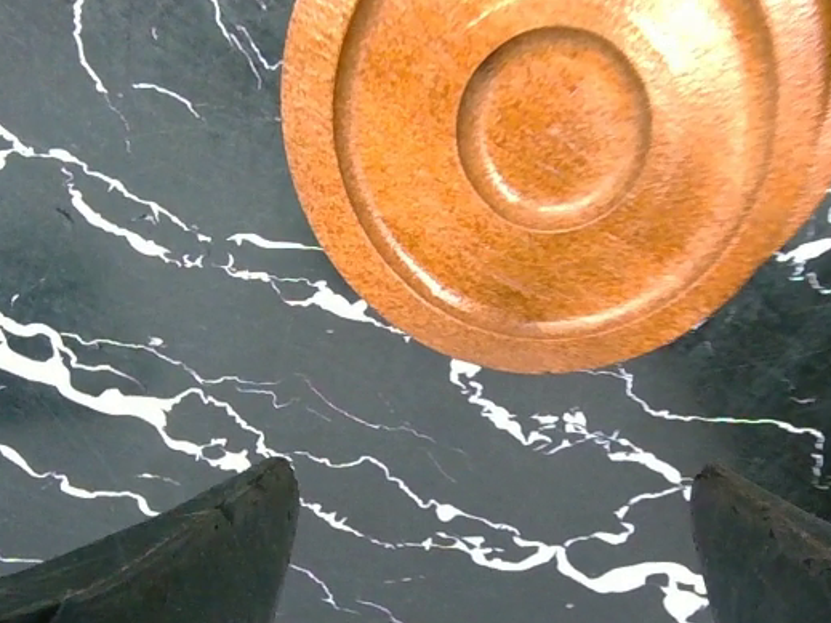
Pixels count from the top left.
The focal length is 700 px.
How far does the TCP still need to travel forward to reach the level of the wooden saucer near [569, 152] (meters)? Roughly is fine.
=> 0.05 m
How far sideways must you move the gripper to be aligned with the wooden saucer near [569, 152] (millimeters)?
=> Right: 16 mm
